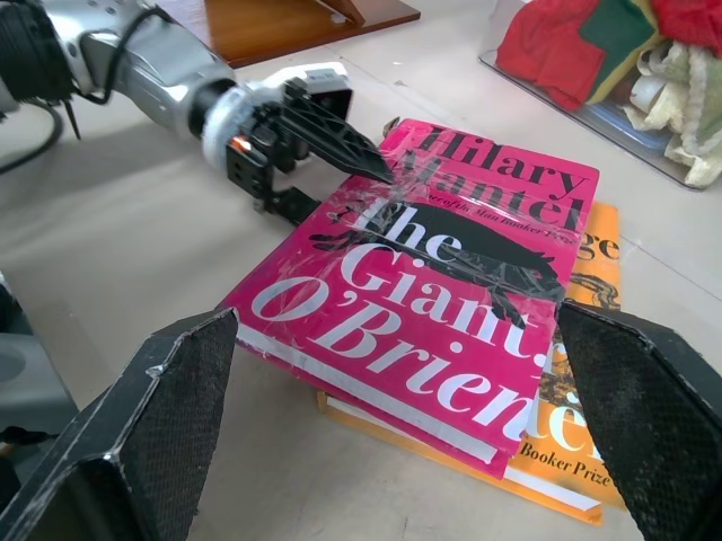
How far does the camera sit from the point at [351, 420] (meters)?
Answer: 0.247m
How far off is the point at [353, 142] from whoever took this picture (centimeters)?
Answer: 26.9cm
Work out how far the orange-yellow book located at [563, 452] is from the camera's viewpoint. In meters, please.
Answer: 0.224m
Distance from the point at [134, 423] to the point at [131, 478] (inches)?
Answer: 0.3in
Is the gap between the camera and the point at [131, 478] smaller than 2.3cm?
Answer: no
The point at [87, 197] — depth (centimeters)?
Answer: 33.3cm
